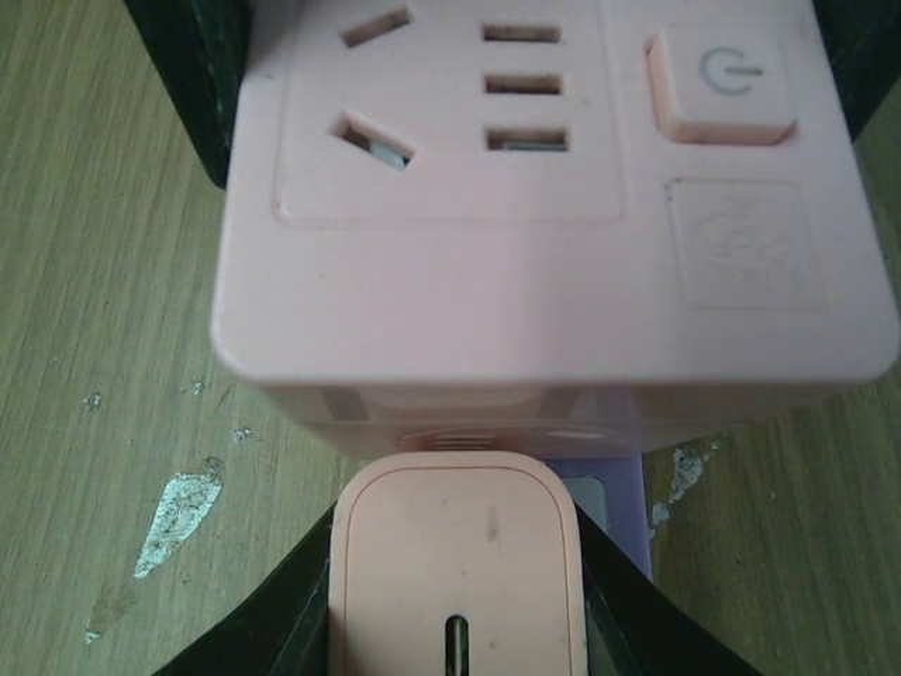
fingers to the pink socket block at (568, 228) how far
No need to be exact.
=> Around 0.06 meters to the pink socket block at (568, 228).
